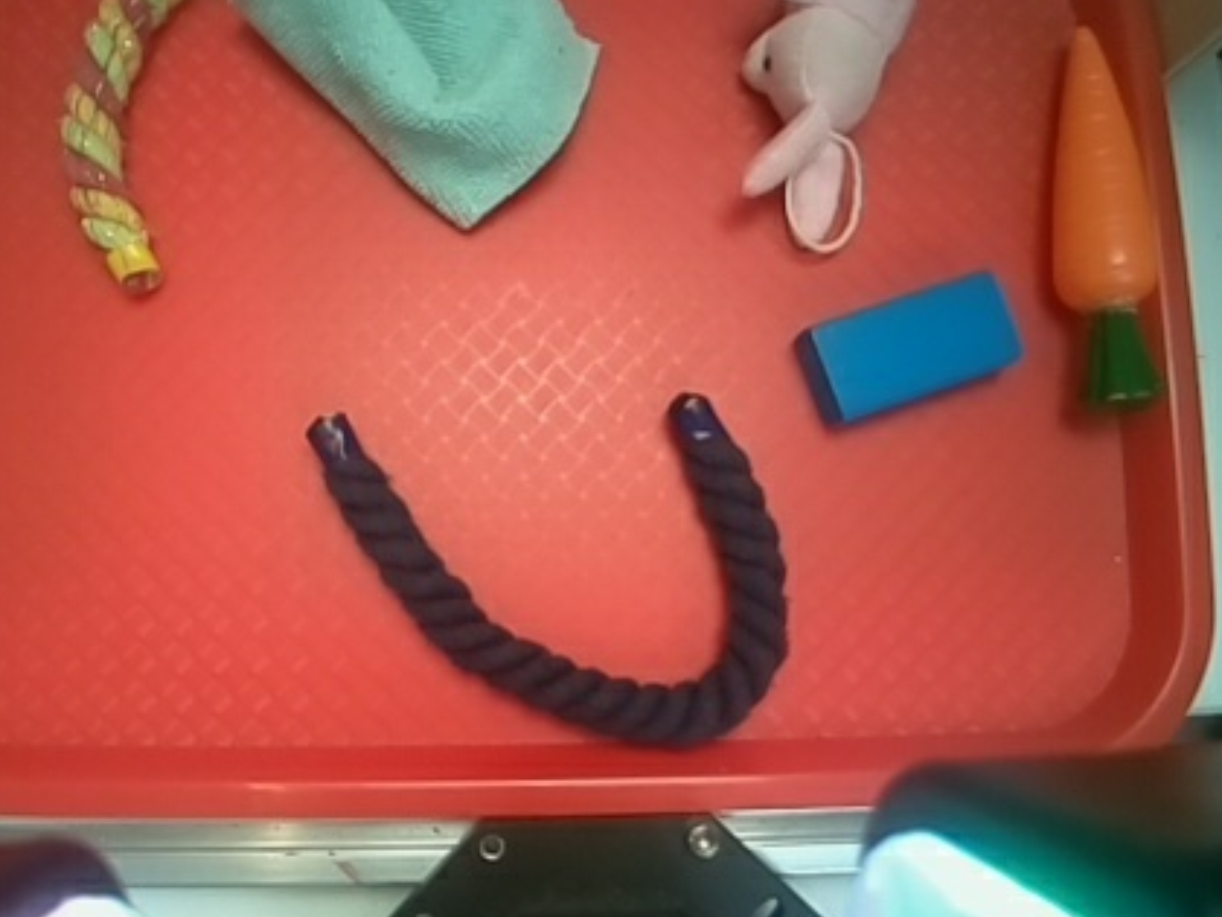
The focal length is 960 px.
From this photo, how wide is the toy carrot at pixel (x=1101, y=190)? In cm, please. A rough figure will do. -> I'd estimate 3cm.
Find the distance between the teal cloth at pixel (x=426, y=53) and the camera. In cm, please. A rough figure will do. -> 28cm, roughly.
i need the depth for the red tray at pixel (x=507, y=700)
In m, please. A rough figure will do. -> Close to 0.28m.
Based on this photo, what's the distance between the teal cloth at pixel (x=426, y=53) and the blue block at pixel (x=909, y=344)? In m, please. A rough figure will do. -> Close to 0.17m.
